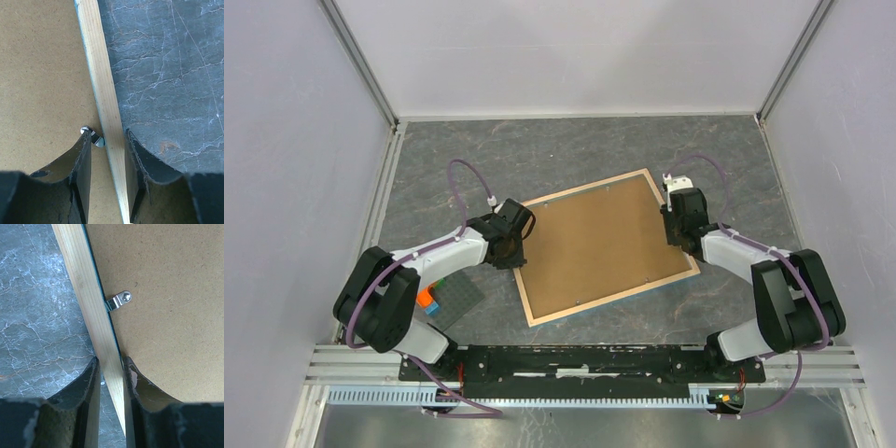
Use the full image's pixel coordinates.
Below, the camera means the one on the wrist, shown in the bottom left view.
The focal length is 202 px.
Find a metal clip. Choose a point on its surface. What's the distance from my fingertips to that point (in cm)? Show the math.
Where the fingertips would meet: pixel (112, 361), depth: about 14.9 cm
Metal clip: pixel (119, 300), depth: about 13.4 cm
Ahead = object depth - fingertip depth = 13.4 - 14.9 = -1.5 cm
Right of the fingertips: about 0.5 cm
Down from the fingertips: about -4.2 cm
Distance = sqrt(ahead^2 + right^2 + down^2) = sqrt((-1.5)^2 + 0.5^2 + (-4.2)^2) = 4.5 cm
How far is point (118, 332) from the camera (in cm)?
14.7
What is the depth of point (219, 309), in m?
0.143
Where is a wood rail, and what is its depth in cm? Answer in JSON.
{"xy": [84, 280], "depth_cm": 12.0}
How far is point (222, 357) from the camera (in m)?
0.162
